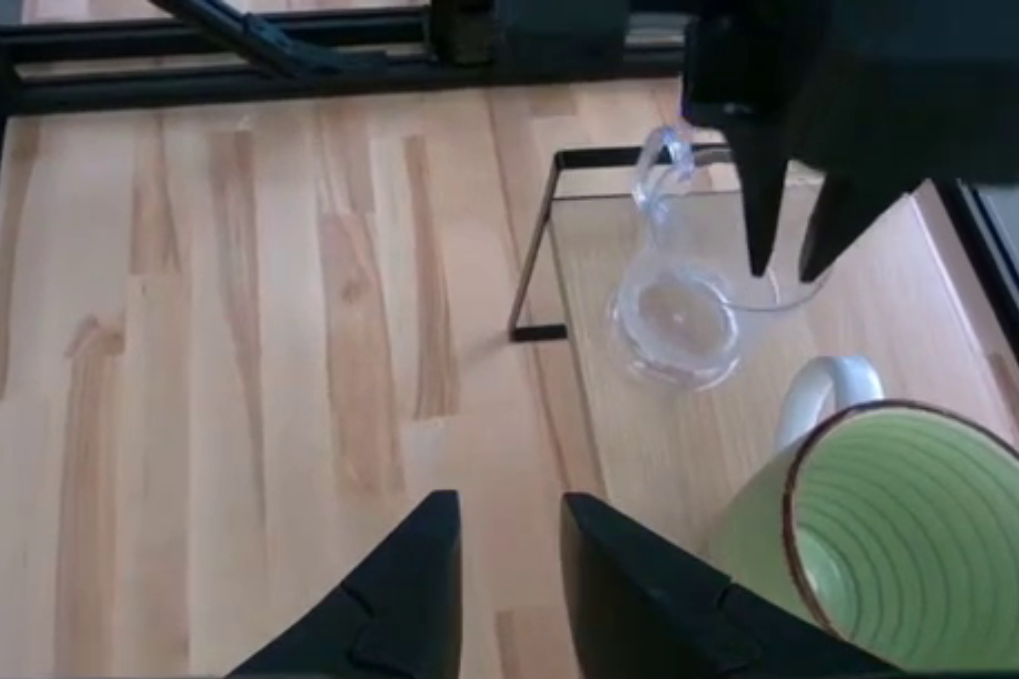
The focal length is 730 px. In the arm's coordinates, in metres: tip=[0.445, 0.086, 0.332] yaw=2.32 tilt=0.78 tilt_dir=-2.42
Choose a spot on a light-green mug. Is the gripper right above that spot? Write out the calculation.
Light-green mug: pixel (895, 530)
Where the gripper would land: (465, 676)
Gap right in the picture ≈ 0.144 m
Gap up in the picture ≈ 0.035 m
Picture right, in the arm's axes = (cos(yaw), sin(yaw)) = (cos(2.32), sin(2.32)) = (-0.681, 0.732)
Picture up, in the arm's axes = (-sin(yaw), cos(yaw)) = (-0.732, -0.681)
Move = gap right · picture right + gap up · picture up = 0.144 · (-0.681, 0.732) + 0.035 · (-0.732, -0.681) = (-0.124, 0.082) m
Target = tip + move = (0.445, 0.086) + (-0.124, 0.082) = (0.321, 0.168) m
Length of the move = √((-0.124)² + 0.082²) = 0.149 m
Lined up (within 0.02 m)? 0.149 ≥ 0.02, so no
